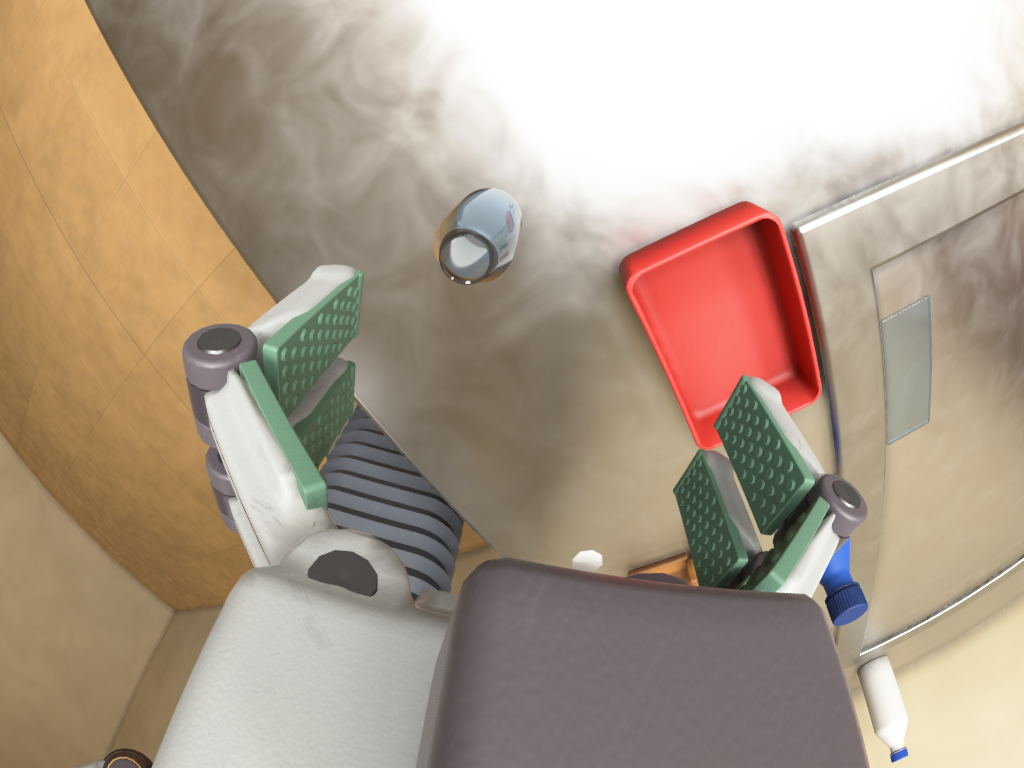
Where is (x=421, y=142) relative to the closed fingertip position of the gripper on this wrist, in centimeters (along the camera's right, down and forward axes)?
(-5.7, -13.2, 8.3)

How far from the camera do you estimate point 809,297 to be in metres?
0.240

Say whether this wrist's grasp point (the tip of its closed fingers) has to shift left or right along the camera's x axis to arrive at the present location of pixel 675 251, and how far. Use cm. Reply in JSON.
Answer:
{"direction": "right", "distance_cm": 7.2}

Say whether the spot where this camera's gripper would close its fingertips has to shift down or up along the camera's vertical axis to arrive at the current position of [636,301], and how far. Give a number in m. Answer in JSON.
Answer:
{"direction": "up", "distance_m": 0.045}

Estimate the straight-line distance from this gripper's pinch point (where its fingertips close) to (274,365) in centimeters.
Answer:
7.7

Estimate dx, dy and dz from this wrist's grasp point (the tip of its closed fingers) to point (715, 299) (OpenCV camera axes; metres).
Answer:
(0.112, -0.053, 0.115)

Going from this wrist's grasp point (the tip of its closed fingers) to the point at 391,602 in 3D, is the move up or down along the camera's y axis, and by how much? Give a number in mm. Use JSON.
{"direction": "down", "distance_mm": 21}

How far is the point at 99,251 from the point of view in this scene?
1.191 metres

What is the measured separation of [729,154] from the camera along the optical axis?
207 millimetres

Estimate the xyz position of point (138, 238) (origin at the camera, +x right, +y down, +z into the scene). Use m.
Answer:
(-1.293, -0.504, 1.166)

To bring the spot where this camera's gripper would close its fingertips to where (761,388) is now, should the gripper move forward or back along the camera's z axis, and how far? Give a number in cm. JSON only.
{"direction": "back", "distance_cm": 1.7}

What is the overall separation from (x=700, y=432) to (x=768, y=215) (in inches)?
5.77

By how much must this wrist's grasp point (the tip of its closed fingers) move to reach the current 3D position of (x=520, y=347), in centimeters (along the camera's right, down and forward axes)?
(-0.3, -2.6, 14.7)

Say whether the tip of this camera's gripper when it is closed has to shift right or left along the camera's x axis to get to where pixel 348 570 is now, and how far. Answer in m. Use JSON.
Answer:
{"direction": "left", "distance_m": 0.027}

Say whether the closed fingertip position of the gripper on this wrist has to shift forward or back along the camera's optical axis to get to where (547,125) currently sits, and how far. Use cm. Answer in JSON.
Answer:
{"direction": "forward", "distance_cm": 7.5}

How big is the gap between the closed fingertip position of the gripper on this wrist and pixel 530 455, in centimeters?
20.0

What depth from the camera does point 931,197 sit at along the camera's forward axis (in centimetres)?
18.4

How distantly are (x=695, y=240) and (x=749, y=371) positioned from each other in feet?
0.369

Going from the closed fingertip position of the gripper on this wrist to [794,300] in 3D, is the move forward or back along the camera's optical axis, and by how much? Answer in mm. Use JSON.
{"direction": "forward", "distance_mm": 86}

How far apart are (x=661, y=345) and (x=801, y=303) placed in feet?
0.291
